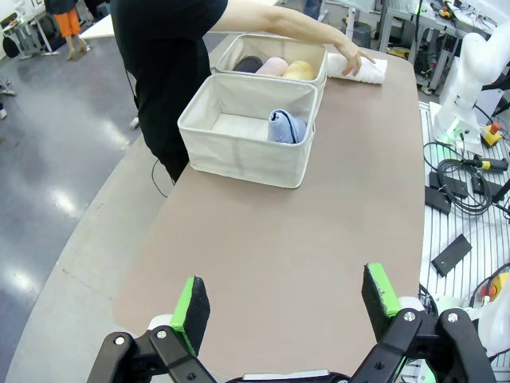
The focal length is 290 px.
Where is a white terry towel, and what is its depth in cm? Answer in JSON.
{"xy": [372, 73], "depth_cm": 82.6}
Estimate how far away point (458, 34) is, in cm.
155.7
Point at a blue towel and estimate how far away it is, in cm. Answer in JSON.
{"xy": [288, 129], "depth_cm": 55.6}
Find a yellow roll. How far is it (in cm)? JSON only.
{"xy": [300, 69], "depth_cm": 79.5}
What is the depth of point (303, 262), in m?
0.57
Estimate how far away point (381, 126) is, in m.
0.76
